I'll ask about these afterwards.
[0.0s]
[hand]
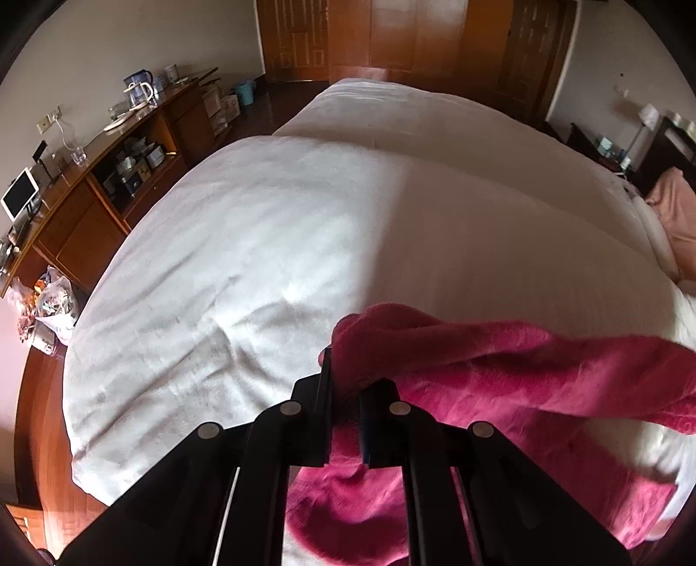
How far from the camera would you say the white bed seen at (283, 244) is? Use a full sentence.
In camera coordinates, the white bed seen at (283, 244) has a depth of 368mm.
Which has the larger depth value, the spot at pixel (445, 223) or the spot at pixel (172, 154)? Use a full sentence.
For the spot at pixel (445, 223) versus the spot at pixel (172, 154), the deeper object is the spot at pixel (172, 154).
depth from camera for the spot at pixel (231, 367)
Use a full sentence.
The camera sees the spot at pixel (231, 367) at a depth of 331mm.
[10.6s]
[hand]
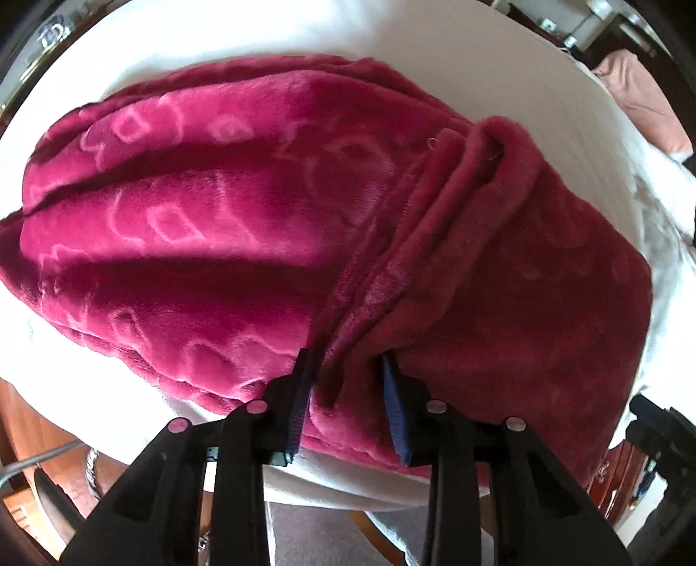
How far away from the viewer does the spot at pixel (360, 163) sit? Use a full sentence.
The distance between the lens and the spot at pixel (360, 163) is 115mm.
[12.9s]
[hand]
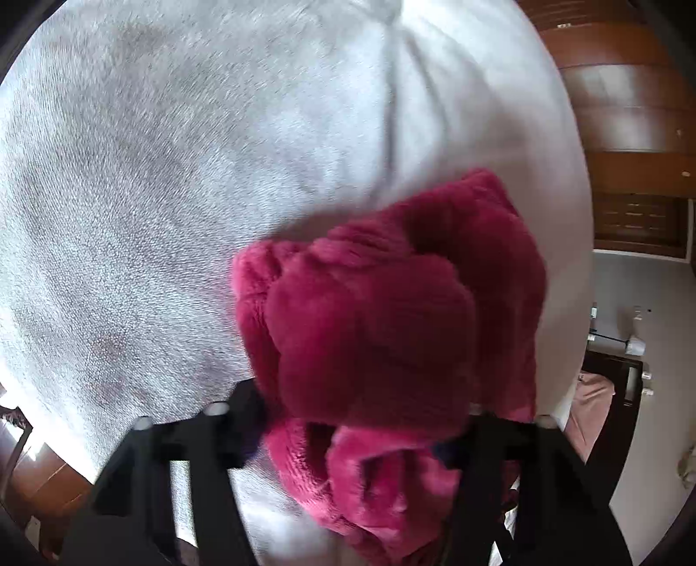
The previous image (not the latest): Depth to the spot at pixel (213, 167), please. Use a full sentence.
Looking through the camera, the spot at pixel (213, 167) is about 108mm away.
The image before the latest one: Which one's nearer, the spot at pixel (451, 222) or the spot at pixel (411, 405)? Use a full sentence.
Measured from the camera, the closer of the spot at pixel (451, 222) and the spot at pixel (411, 405) is the spot at pixel (411, 405).
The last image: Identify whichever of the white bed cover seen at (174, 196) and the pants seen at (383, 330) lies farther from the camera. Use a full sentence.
In terms of distance to the camera, between the white bed cover seen at (174, 196) and the pants seen at (383, 330) the larger belongs to the white bed cover.
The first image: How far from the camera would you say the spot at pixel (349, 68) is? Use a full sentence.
The distance from the camera to the spot at pixel (349, 68) is 1908mm.
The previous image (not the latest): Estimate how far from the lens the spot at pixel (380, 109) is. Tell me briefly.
The spot at pixel (380, 109) is at a depth of 116mm.
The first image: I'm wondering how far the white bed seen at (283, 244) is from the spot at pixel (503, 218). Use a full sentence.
The distance of the spot at pixel (503, 218) from the white bed seen at (283, 244) is about 357mm.
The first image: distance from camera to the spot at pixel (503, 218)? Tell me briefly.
The spot at pixel (503, 218) is at a depth of 384mm.
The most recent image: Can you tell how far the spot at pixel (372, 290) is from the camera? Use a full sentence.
The spot at pixel (372, 290) has a depth from the camera of 76mm.
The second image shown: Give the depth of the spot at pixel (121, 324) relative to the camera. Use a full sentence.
The spot at pixel (121, 324) has a depth from the camera of 100mm.
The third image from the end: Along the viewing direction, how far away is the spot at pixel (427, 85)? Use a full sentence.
The distance from the camera to the spot at pixel (427, 85) is 1851mm.
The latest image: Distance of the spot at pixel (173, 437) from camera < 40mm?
no
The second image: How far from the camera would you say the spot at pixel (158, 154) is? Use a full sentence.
Measured from the camera, the spot at pixel (158, 154) is 117mm away.
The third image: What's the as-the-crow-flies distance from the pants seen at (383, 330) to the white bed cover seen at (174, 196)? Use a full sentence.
The white bed cover seen at (174, 196) lies at a distance from the pants seen at (383, 330) of about 106mm.
